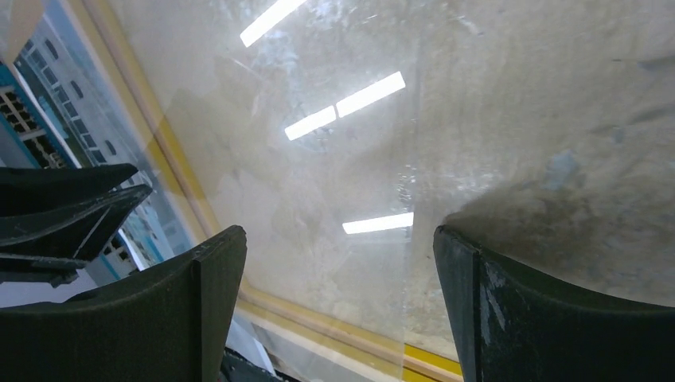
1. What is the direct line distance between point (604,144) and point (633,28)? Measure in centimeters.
approx 3.0 cm
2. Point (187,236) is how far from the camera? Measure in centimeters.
Roughly 33.8 cm from the viewpoint.
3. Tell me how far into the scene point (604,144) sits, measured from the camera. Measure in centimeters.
Maybe 9.9 cm.
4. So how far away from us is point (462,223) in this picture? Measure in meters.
It's about 0.142 m away.
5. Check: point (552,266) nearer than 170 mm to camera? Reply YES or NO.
YES
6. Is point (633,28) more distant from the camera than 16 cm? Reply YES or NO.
NO
